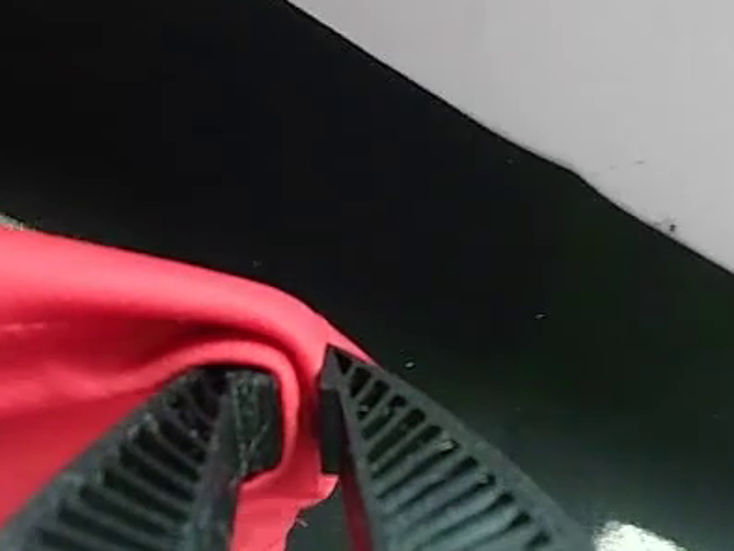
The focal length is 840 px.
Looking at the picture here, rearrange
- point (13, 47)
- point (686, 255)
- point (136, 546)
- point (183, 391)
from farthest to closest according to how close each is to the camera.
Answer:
point (686, 255), point (13, 47), point (183, 391), point (136, 546)

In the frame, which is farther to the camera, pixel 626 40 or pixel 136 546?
pixel 626 40

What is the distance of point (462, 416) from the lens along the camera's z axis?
0.893 ft

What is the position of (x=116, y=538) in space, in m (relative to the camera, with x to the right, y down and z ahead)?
(-0.027, 0.028, 0.091)

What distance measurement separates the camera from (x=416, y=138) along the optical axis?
30.1 cm

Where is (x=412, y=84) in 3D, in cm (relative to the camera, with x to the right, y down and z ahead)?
(1.7, -7.0, 30.6)

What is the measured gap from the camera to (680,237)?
33.9 centimetres

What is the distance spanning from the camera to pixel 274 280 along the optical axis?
262 mm

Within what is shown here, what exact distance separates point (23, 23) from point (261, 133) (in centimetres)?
7.9

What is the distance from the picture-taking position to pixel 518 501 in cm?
9.6

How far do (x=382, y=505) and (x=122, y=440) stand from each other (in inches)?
1.31

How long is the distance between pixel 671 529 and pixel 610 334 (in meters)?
0.068

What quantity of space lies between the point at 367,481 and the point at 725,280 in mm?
278

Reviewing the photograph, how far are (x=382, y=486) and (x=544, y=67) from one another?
8.77 inches

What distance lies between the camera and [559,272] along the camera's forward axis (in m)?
0.307

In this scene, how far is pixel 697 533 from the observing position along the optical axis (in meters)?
0.293

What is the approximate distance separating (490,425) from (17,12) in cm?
19.7

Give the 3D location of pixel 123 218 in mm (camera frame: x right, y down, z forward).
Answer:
(-72, -17, 249)

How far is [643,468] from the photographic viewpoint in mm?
293

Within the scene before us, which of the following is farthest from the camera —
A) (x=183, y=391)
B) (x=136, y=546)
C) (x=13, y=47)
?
(x=13, y=47)

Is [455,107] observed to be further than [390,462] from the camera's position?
Yes

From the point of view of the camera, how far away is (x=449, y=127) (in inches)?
12.13

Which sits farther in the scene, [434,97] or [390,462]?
[434,97]
